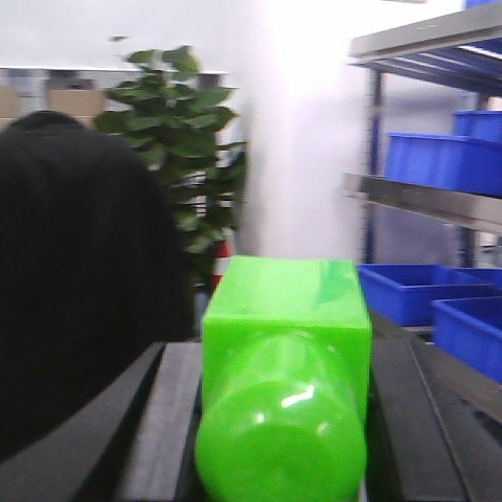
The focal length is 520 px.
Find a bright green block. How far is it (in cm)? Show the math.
Position in the image: (282, 307)
Edges: (202, 377), (368, 385)
Size in pixels = sqrt((368 - 202)**2 + (385 - 377)**2) = 166 px
Real size ~ 2.8 cm
Distance = focal length * real size / size in pixels = 520 * 2.8 / 166 = 8.8 cm
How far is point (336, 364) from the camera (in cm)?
8.3
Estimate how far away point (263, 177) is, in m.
2.403
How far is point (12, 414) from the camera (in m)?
1.033
